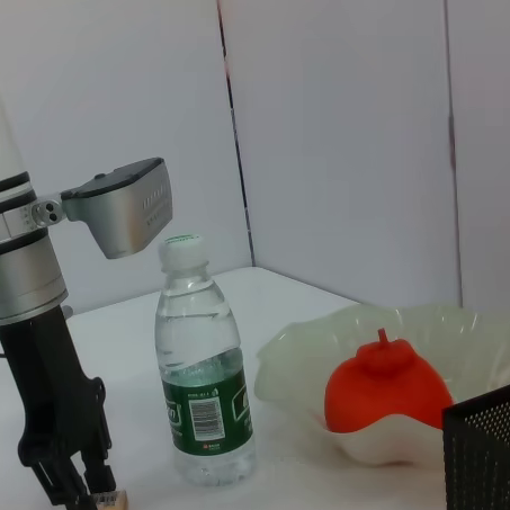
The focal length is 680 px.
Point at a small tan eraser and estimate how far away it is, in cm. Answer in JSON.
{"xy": [112, 503], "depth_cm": 46.4}
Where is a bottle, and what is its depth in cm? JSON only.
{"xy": [199, 355], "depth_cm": 46.2}
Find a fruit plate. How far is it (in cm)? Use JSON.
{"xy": [472, 348], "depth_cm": 56.6}
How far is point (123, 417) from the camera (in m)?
0.62
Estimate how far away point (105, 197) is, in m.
0.38
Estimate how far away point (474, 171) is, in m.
0.59
